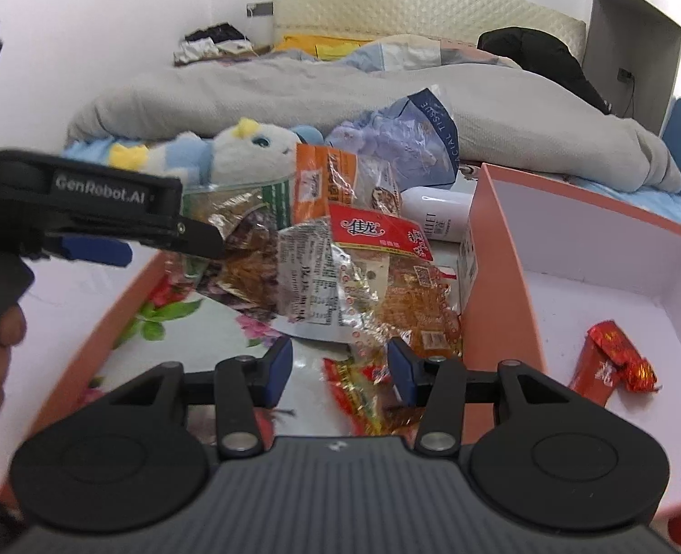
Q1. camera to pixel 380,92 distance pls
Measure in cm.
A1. 59.5 centimetres

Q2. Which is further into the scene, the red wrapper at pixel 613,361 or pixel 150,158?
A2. pixel 150,158

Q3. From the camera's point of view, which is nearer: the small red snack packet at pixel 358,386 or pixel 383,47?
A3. the small red snack packet at pixel 358,386

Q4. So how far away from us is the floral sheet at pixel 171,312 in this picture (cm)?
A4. 28.4 centimetres

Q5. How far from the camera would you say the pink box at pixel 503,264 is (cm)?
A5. 20.0 centimetres

